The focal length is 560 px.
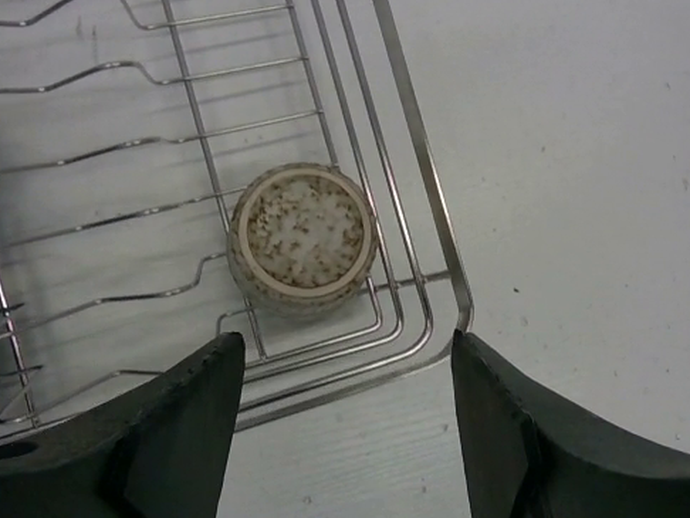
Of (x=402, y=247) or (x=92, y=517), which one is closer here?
(x=92, y=517)

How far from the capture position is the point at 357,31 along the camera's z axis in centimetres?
32.6

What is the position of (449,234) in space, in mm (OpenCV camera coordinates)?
(61, -14, 321)

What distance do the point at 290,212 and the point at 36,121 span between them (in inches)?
6.10

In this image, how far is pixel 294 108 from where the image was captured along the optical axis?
1.039 feet

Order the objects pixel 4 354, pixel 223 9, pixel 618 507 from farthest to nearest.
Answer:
pixel 223 9 → pixel 4 354 → pixel 618 507

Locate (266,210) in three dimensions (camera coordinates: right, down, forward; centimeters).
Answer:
(-3.4, -2.1, 24.4)

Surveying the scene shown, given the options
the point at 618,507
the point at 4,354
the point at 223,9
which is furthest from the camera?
the point at 223,9

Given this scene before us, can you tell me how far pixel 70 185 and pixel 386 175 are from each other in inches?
6.67

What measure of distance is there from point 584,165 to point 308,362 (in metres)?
0.207

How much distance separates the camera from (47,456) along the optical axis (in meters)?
0.072

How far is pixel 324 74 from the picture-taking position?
321 mm

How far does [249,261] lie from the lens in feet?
0.779

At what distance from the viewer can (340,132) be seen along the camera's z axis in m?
0.319

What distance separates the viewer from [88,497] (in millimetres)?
70

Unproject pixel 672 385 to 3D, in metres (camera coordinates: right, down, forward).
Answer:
(0.205, 0.079, 0.331)

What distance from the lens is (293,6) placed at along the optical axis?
32.2 cm

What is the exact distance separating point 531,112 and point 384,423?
20.6 cm

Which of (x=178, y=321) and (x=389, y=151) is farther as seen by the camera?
(x=389, y=151)

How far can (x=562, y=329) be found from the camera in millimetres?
325

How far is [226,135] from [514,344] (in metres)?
0.203

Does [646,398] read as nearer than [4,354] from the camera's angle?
No
